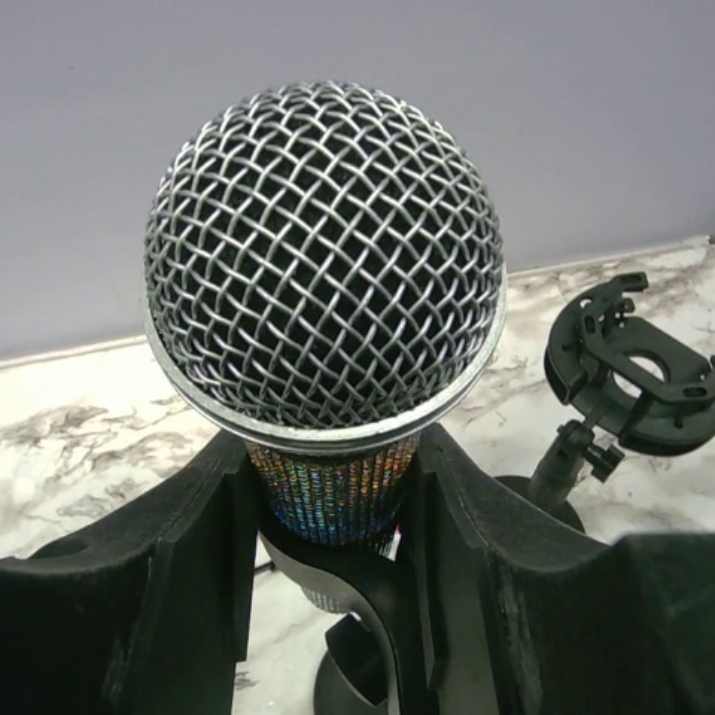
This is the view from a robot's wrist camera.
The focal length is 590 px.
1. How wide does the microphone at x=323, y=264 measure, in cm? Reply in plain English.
The true width of the microphone at x=323, y=264 is 4.9cm.
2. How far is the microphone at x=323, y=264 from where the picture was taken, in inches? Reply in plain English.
The distance from the camera to the microphone at x=323, y=264 is 2.7in.
